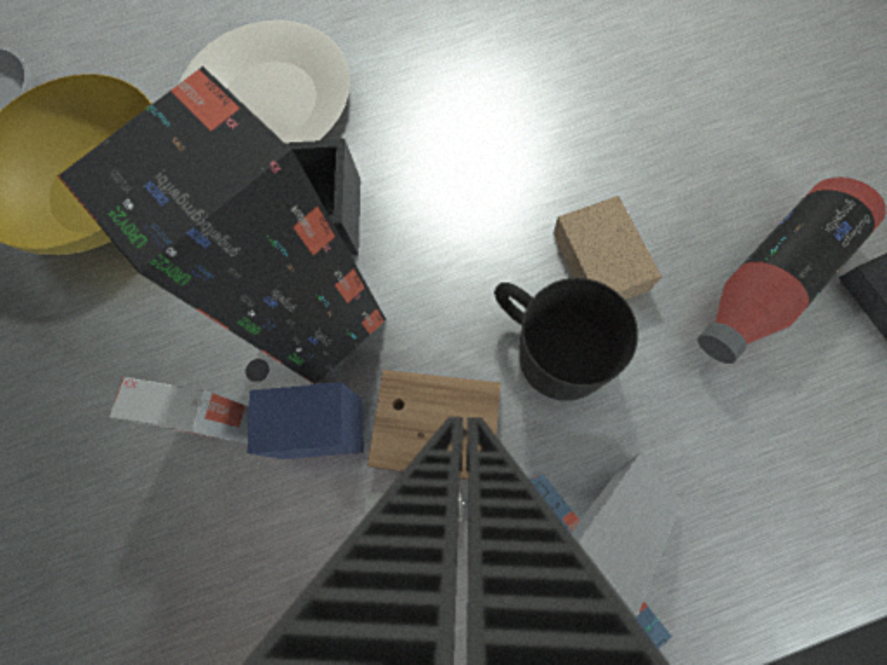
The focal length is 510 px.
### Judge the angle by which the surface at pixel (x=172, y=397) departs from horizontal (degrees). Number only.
0

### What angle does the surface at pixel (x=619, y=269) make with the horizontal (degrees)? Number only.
0

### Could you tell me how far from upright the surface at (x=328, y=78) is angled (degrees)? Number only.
67

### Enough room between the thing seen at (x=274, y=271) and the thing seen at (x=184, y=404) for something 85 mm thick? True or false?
false

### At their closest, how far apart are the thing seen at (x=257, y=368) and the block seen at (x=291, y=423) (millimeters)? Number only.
28

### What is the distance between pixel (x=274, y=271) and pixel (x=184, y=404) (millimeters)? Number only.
127

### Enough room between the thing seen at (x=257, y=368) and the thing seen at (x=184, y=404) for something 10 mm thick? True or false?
true

